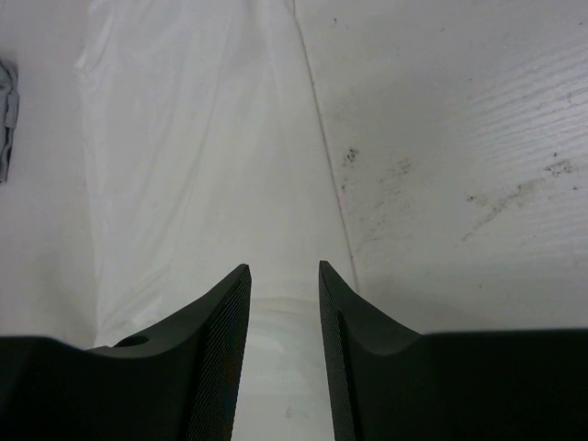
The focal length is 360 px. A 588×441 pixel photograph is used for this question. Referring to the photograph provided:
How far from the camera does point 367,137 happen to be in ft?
0.651

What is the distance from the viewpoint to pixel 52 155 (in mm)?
452

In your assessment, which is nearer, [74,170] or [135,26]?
[135,26]

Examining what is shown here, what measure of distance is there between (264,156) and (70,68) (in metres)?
0.322

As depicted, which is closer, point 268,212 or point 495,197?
point 495,197

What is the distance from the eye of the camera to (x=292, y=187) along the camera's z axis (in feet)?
0.753

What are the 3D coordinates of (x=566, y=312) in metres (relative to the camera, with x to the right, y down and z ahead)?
(0.113, 0.037, 0.148)

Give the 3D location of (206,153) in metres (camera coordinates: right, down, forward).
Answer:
(-0.068, -0.054, 0.277)

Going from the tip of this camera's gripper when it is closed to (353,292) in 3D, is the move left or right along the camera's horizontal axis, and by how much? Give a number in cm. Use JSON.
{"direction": "right", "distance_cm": 2.2}

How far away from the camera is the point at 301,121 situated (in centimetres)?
22.4

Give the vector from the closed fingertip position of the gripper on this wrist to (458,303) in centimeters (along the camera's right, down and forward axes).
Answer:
(8.4, 1.9, 2.4)

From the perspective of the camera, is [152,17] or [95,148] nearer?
[152,17]

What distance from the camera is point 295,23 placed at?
22.4cm

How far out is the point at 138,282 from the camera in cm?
34.3

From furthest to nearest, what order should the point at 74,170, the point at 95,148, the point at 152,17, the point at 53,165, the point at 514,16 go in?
the point at 53,165 > the point at 74,170 > the point at 95,148 > the point at 152,17 > the point at 514,16

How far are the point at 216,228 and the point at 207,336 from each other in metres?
0.196

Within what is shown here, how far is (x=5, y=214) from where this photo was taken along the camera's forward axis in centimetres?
57.2

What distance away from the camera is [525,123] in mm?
154

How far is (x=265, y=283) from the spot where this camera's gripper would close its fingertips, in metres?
0.101

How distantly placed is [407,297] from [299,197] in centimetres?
8.7

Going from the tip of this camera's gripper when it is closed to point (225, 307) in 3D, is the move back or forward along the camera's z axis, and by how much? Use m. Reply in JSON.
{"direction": "back", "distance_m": 0.047}

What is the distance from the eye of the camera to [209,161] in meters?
0.276

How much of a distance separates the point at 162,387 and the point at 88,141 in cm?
41.0

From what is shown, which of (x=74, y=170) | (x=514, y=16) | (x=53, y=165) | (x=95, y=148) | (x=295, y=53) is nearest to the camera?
(x=514, y=16)

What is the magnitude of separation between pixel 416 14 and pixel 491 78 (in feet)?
0.171

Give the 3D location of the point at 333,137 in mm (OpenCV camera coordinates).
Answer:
(22, -50, 211)

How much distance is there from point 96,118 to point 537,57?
39.1 cm
